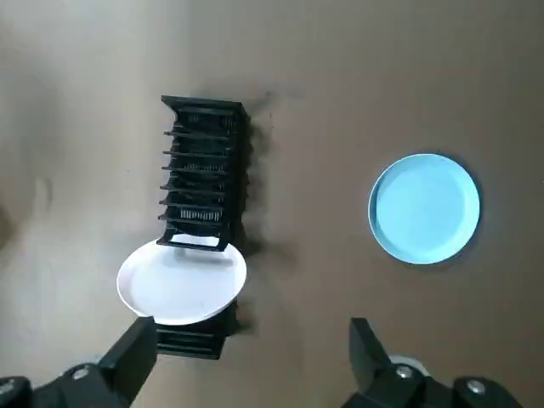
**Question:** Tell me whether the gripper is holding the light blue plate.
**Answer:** No, the light blue plate is lying on the surface away from the gripper.

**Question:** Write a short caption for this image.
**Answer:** Two plates and a black rack

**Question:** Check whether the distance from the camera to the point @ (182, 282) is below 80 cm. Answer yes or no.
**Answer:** yes

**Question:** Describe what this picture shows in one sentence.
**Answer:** A white plate sits in a black slotted rack on a plain brownish-grey surface, with a light blue plate off to the right and dark gripper fingers at the bottom edge.

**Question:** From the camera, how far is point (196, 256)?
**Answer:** ~54.2 cm

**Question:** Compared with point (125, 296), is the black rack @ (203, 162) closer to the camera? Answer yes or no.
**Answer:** no

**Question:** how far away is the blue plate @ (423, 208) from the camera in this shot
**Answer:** ~56.0 cm

